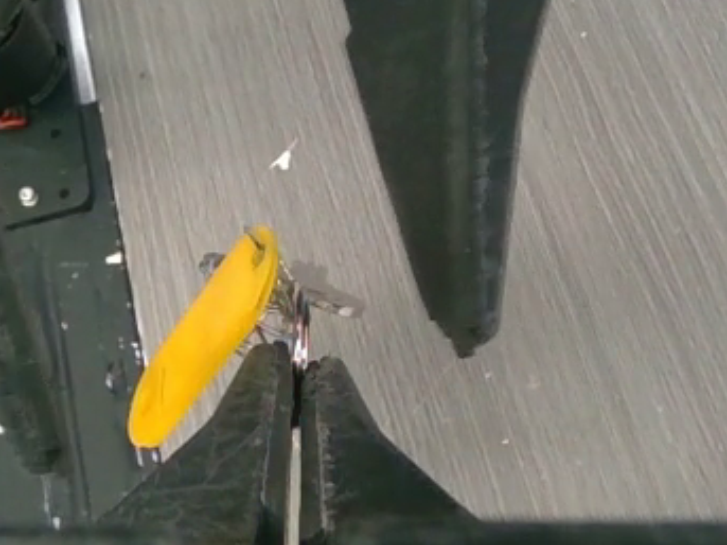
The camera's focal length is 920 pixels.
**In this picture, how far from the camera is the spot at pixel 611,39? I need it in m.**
Its depth is about 0.535 m.

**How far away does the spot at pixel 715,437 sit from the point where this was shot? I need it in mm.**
Roughly 459 mm.

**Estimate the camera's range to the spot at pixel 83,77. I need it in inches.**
Somewhere near 21.7 in.

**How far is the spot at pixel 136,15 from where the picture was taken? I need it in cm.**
Close to 56.3 cm.

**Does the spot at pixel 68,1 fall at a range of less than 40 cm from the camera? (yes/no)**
no

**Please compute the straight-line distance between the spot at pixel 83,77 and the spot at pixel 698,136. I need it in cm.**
~36.0 cm

